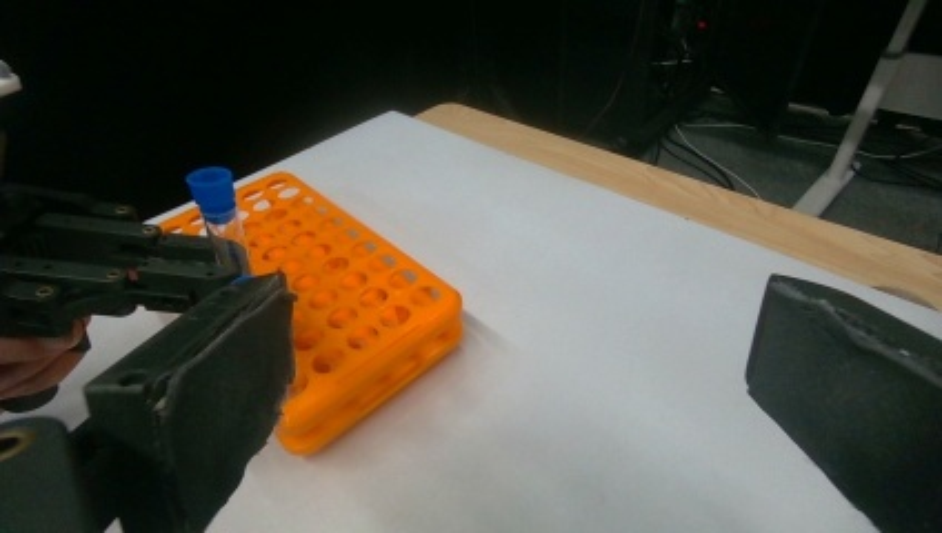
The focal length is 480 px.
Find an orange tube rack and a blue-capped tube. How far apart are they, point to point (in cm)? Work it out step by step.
Orange tube rack: at (378, 309), depth ≈ 28.5 cm
Blue-capped tube: at (209, 183), depth ≈ 19.0 cm
Gap across the image ≈ 7.7 cm
Depth gap = 28.5 - 19.0 = 9.5 cm
Distance = √(gap across the image² + depth gap²) = √(7.7² + 9.5²) = 12.2 cm
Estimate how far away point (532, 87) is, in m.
1.55
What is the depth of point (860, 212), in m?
1.38
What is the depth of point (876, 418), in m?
0.06
